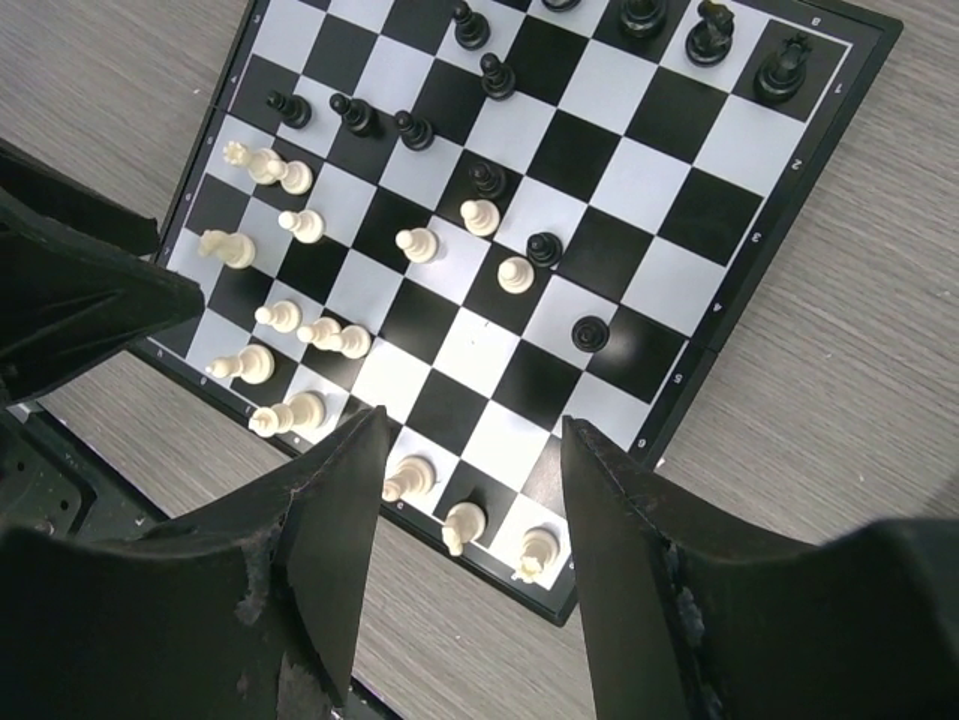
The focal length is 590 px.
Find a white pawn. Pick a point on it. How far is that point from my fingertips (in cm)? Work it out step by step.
Where the fingertips would meet: pixel (470, 430), depth: about 14.9 cm
White pawn: pixel (307, 225), depth: about 27.7 cm
Ahead = object depth - fingertip depth = 27.7 - 14.9 = 12.8 cm
Right of the fingertips: about -7.9 cm
Down from the fingertips: about -8.1 cm
Distance = sqrt(ahead^2 + right^2 + down^2) = sqrt(12.8^2 + (-7.9)^2 + (-8.1)^2) = 17.1 cm
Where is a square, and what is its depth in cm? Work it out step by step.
Position in the image: (574, 153)
Edge pixels: (558, 188), (589, 123)
Span in pixels = sqrt((589 - 558)^2 + (188 - 123)^2) = 72 px
Physical span: about 3.0 cm
Depth = focal length * physical span / span in pixels = 590 * 3.0 / 72 = 24.6 cm
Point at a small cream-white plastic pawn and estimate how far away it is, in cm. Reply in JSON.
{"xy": [465, 524], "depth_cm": 25.6}
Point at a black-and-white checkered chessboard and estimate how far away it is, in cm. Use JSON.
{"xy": [670, 183], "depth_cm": 24.2}
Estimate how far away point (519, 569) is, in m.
0.240
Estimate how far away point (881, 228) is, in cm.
23.6
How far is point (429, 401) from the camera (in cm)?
27.4
